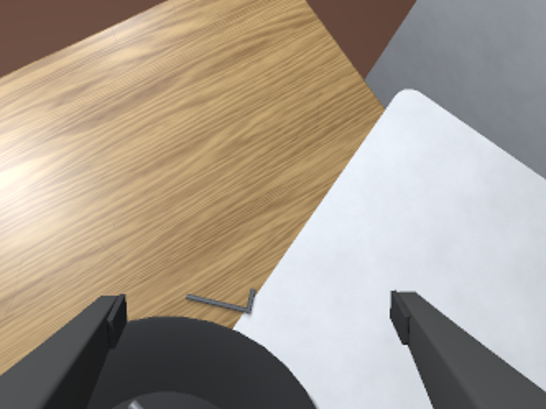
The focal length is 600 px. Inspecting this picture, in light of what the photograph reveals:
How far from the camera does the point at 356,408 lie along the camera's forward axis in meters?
0.44

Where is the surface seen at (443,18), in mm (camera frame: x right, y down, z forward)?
(267, -292, 923)

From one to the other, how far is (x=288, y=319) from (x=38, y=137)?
0.767ft

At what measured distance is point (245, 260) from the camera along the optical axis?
0.46 m

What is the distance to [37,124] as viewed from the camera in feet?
1.50

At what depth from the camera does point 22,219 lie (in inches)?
17.25

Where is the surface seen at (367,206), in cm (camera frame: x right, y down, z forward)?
(7.6, 0.1, 48.1)

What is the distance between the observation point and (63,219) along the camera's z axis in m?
0.44

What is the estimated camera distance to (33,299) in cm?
42.6

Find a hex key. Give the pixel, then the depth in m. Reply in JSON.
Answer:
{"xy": [224, 304], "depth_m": 0.441}

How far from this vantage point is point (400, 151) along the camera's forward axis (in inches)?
19.60

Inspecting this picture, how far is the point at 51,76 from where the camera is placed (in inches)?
18.45
